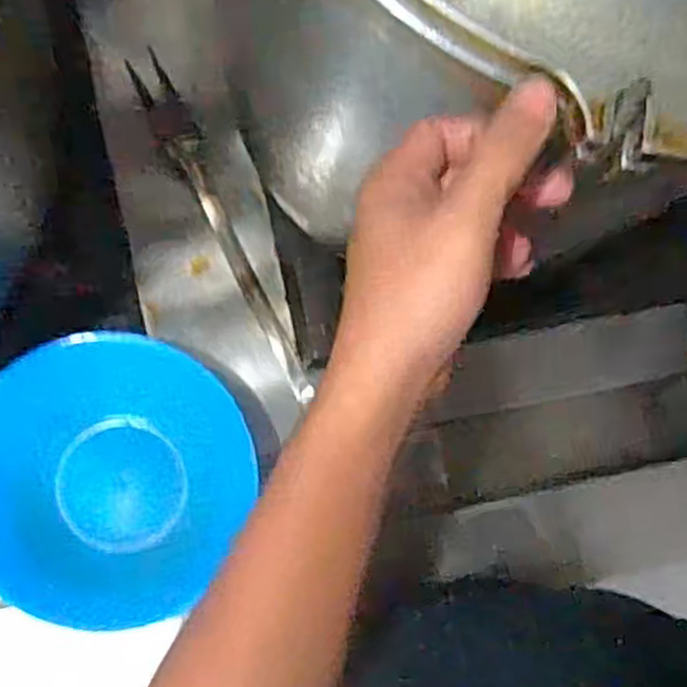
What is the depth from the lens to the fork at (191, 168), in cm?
70.7
